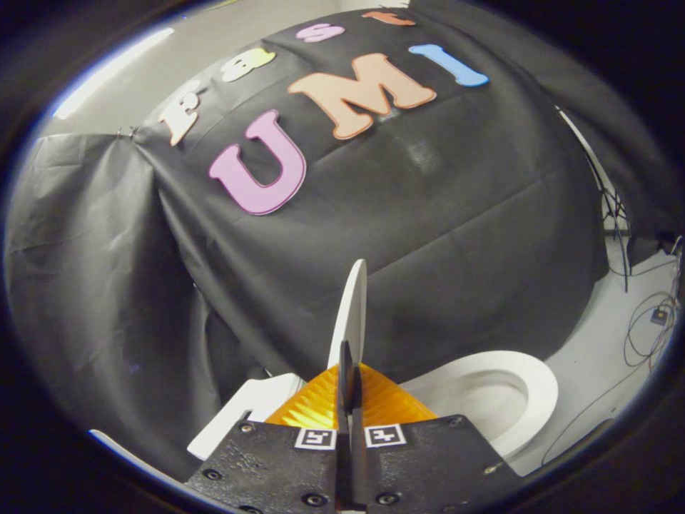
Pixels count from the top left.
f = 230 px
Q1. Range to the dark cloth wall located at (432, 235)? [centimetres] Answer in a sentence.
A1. The camera sees the dark cloth wall located at (432, 235) at a depth of 49.0 cm.

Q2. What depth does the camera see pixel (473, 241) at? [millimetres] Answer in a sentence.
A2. The distance between the lens and pixel (473, 241) is 470 mm.

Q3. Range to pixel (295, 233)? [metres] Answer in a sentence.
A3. From where the picture was taken, pixel (295, 233) is about 0.562 m away.

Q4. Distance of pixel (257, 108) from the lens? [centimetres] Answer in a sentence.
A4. The camera is separated from pixel (257, 108) by 51.7 cm.

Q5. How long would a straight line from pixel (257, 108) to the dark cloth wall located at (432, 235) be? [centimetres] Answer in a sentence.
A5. The distance from pixel (257, 108) to the dark cloth wall located at (432, 235) is 65.5 cm.

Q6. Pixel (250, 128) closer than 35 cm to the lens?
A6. no

